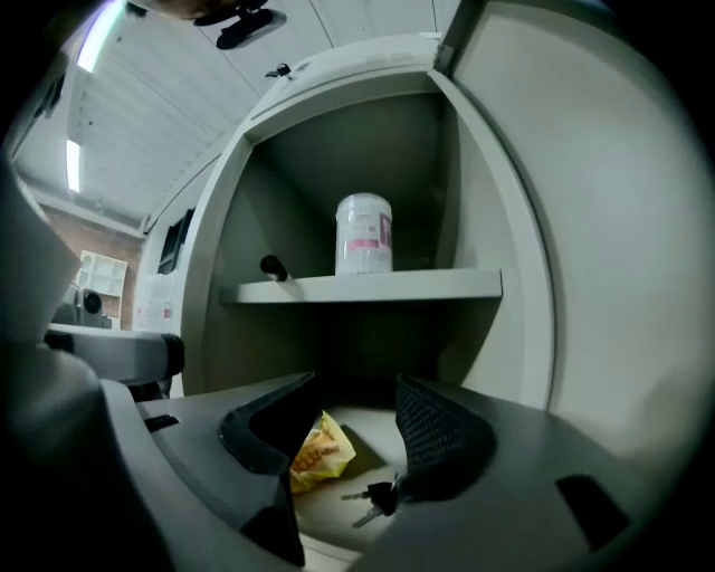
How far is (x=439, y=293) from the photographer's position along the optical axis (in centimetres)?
11.4

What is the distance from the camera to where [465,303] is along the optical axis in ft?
0.627

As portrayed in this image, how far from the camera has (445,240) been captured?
0.903 feet

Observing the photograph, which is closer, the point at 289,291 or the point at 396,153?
the point at 289,291

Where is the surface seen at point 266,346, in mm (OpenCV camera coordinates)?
(-149, 94, 251)

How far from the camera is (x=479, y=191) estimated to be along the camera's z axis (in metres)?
0.120

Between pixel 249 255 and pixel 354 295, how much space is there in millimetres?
195

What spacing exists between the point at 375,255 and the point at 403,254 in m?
0.369

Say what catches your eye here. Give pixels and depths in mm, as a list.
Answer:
- locker (334, 155): 240 mm

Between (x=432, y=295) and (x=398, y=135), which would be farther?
(x=398, y=135)

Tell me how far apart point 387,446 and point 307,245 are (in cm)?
41.0

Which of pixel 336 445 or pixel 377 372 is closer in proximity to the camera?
pixel 336 445

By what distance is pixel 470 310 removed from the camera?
169mm

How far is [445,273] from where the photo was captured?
115mm

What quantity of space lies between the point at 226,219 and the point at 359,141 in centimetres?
22.6

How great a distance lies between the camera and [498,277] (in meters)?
0.102

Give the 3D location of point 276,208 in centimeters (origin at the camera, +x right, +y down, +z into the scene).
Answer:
(-15.0, -15.1, 27.8)

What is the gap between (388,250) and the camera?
5.67 inches
